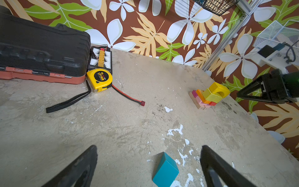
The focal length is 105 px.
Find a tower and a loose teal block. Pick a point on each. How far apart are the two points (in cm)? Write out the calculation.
Tower: pixel (210, 95), depth: about 36.5 cm
Loose teal block: pixel (165, 170), depth: about 18.5 cm
Difference across the image: about 21.9 cm
Depth difference = 36.5 - 18.5 = 18.0 cm
Total distance = sqrt(difference across the image^2 + depth difference^2) = sqrt(21.9^2 + 18.0^2) = 28.3 cm
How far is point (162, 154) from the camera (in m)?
0.225
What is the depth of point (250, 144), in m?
0.381
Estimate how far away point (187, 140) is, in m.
0.276
